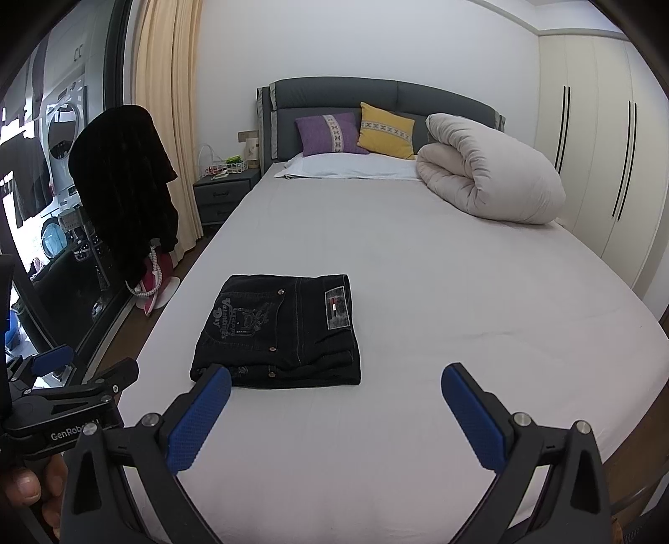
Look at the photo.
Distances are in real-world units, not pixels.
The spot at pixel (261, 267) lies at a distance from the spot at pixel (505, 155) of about 1.178 metres.
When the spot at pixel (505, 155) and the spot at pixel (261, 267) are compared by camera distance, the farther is the spot at pixel (505, 155).
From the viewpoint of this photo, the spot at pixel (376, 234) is 0.838 metres away.
